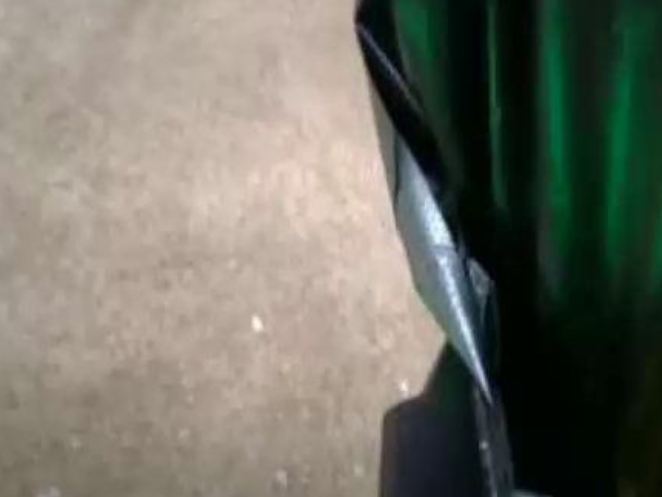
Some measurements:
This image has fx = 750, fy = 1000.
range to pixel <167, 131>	62.7 cm.
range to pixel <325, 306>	52.0 cm.
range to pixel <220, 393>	47.5 cm.
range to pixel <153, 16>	72.4 cm.
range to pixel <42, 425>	46.0 cm.
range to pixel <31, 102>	64.6 cm.
